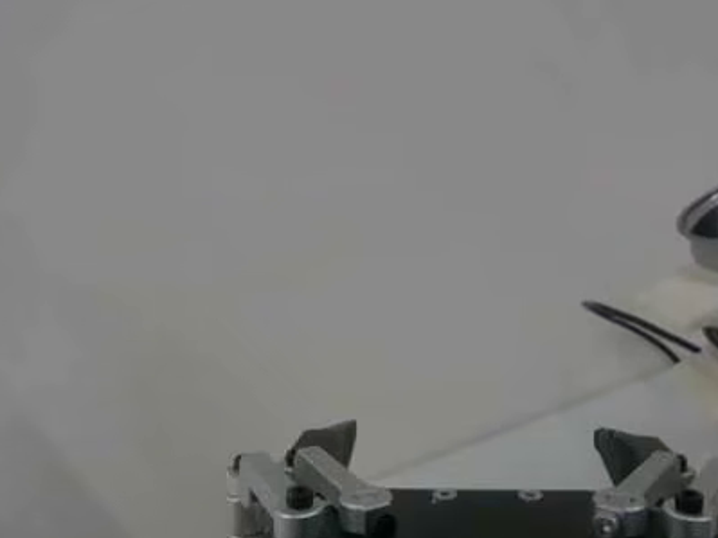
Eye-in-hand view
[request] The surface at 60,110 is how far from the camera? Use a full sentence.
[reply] Along the camera's viewing axis, the surface at 60,110 is 63.4 cm out.
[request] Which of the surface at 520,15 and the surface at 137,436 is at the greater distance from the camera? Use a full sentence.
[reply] From the camera's viewpoint, the farther of the surface at 520,15 and the surface at 137,436 is the surface at 137,436.
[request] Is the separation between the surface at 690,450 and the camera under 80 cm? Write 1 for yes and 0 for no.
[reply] 1
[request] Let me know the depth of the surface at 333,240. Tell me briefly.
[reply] The surface at 333,240 sits 64.4 cm from the camera.
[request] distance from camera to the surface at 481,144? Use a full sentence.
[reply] The camera is separated from the surface at 481,144 by 62.0 cm.
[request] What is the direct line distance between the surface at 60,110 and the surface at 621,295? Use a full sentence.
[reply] Taking depth into account, the surface at 60,110 and the surface at 621,295 are 61.9 cm apart.
